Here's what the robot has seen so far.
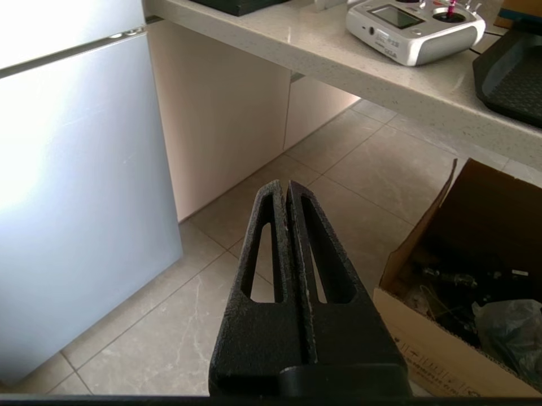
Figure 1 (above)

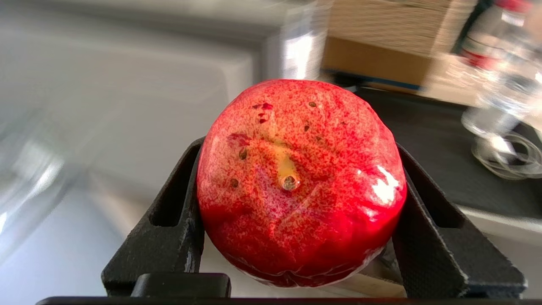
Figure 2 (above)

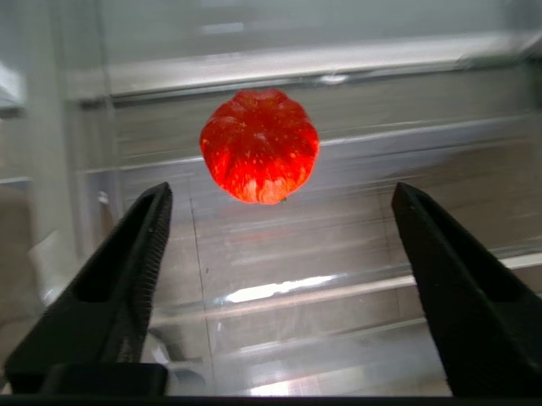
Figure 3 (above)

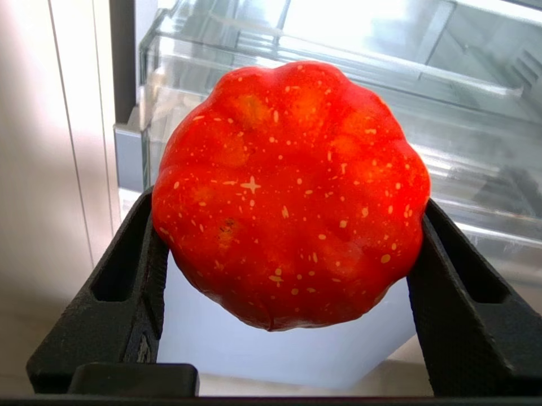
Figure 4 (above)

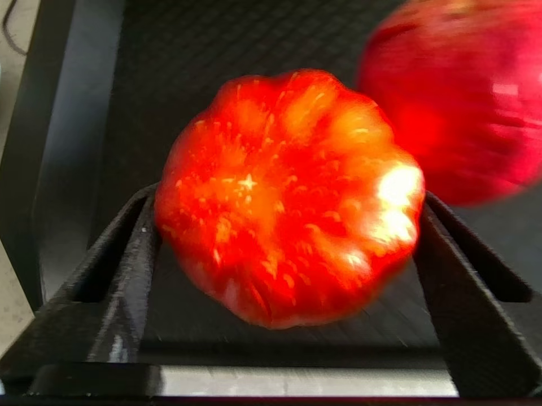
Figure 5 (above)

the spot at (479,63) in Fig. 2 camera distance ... 88.3 centimeters
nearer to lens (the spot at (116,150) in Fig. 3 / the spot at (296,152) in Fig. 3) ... the spot at (296,152) in Fig. 3
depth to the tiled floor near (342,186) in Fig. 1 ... 157.6 centimeters
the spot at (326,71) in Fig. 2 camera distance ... 73.0 centimeters
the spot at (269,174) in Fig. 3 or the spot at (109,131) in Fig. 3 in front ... the spot at (269,174) in Fig. 3
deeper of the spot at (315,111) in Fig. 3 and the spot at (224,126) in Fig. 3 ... the spot at (315,111) in Fig. 3
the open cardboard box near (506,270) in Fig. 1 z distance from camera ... 118.1 centimeters
